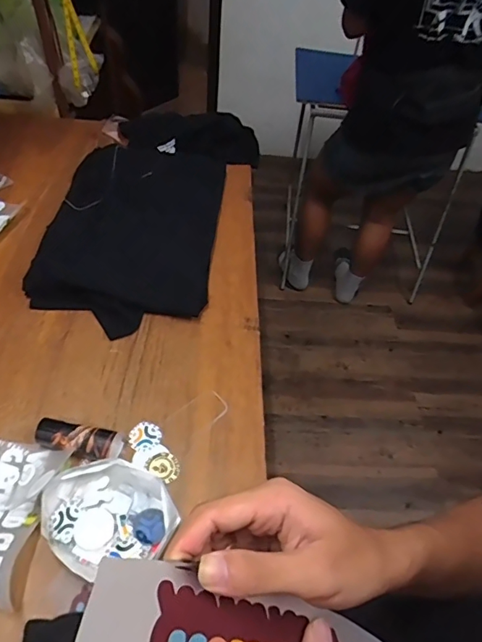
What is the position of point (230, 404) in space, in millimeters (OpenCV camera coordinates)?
(-19, 158, 881)

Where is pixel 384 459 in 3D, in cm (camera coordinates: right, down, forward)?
(52.2, 50.4, 169.6)

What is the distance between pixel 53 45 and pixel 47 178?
403 millimetres

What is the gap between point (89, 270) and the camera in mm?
1003

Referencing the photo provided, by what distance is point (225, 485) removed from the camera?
79.4cm

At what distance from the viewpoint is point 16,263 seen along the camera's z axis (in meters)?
1.044

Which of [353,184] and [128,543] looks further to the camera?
[353,184]

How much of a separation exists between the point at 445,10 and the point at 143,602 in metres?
1.423

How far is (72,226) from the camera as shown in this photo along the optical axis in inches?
42.87

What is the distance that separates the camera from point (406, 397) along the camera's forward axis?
1.870 meters

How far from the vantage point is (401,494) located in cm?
162.9

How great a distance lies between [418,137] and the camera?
4.632 feet

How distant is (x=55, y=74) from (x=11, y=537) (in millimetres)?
1265

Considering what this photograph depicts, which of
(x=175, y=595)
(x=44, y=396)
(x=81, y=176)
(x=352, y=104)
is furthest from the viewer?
(x=352, y=104)

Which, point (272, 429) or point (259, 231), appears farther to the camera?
point (259, 231)

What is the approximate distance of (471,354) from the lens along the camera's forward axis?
2055 millimetres

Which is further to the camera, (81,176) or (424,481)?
(424,481)

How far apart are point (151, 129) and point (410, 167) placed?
0.837m

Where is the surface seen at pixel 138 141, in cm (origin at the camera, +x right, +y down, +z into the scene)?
(-29.2, -51.0, 132.7)

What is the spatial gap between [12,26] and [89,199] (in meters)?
0.657

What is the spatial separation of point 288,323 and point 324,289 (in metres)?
0.273

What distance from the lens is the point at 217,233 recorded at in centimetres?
117.0

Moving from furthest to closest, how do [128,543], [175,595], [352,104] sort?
1. [352,104]
2. [128,543]
3. [175,595]
